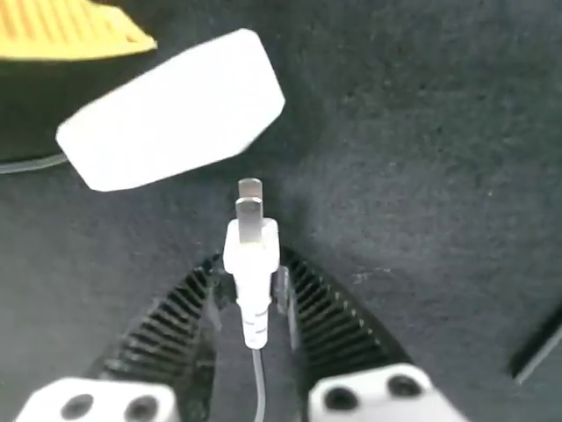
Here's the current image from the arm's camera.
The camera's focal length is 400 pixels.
> Along the viewing direction, how far away is the white outlet socket block located at (170, 110) in inches?
~3.7 inches
> Along the viewing direction, how far away is the white two-prong plug located at (250, 241) in inches?
~4.4 inches
> Along the viewing direction, how far away is the surface at (456, 374) in inches?
~6.0 inches
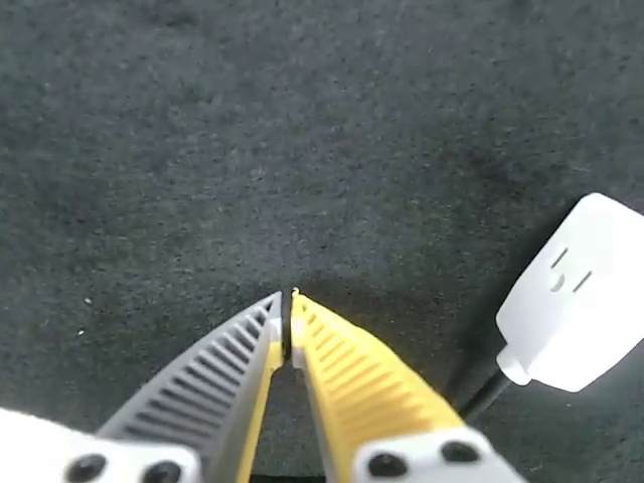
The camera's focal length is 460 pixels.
> Along the viewing direction, how far away is the surface at (381, 411) in inches?
~3.5 inches
> Along the viewing direction, how far away is the outlet socket located at (579, 291) in inches?
~4.6 inches
> Along the viewing direction, how far away is the surface at (585, 76) in inches?
~4.6 inches
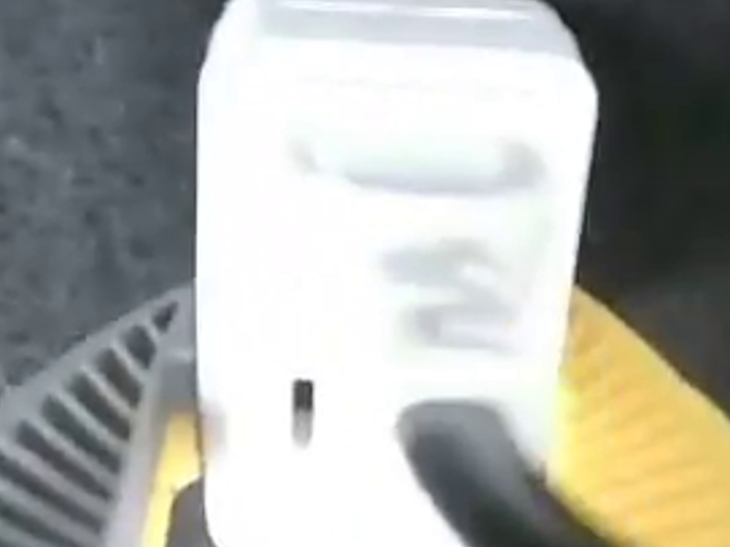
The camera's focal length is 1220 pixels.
> Along the viewing direction, how far away is the white corded block located at (397, 192) in inches?
~3.6 inches
> Along the viewing direction, how far away is the surface at (623, 322) in inches?
~5.1 inches
> Along the viewing direction, how far away is the surface at (486, 163) in inches?
~3.6 inches
